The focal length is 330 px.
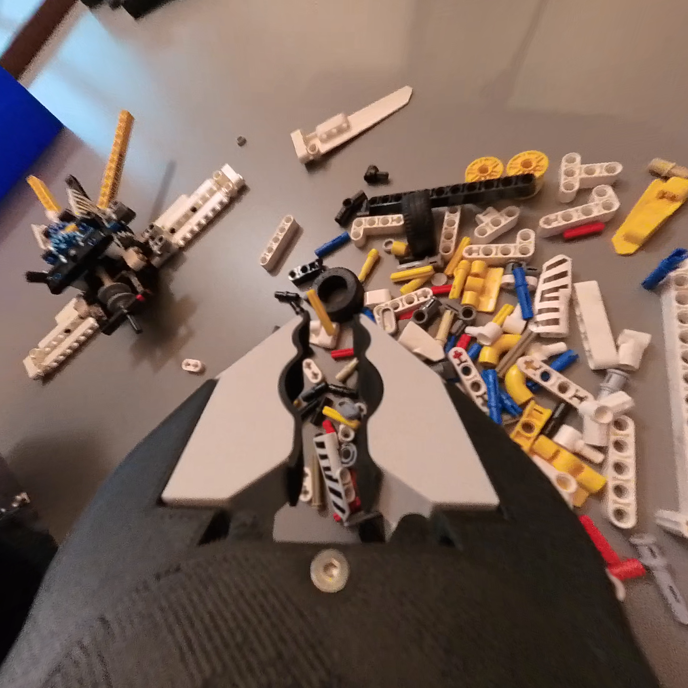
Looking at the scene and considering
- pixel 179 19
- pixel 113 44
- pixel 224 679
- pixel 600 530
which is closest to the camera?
pixel 224 679

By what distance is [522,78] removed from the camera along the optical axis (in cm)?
20.0

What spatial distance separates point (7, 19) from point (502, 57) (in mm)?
893

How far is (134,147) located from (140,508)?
40.0 centimetres

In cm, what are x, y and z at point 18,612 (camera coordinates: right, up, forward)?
(-23.9, -19.7, 22.9)

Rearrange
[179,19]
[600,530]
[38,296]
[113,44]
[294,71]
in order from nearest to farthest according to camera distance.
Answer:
[600,530] → [294,71] → [38,296] → [179,19] → [113,44]

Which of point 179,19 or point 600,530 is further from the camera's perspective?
point 179,19

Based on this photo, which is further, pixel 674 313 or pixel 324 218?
pixel 324 218

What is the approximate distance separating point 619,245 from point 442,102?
14.3 centimetres

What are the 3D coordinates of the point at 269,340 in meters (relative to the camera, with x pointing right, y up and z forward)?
(-0.026, 0.001, 0.111)

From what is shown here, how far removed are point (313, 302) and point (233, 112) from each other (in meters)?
0.236

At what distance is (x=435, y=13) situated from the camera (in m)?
0.243

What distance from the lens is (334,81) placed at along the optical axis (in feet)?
0.846

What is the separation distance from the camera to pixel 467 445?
0.076 meters

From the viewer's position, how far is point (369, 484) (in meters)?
0.076

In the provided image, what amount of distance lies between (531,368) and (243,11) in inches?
17.90

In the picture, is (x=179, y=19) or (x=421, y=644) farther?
(x=179, y=19)

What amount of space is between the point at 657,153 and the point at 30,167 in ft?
2.023

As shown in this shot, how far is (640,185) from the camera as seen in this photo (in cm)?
15.9

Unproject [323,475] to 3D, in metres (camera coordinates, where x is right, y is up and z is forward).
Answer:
(-0.010, -0.064, 0.158)

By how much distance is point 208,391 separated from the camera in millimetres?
88

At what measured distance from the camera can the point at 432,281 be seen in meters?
0.175

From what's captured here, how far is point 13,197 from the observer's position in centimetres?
39.2
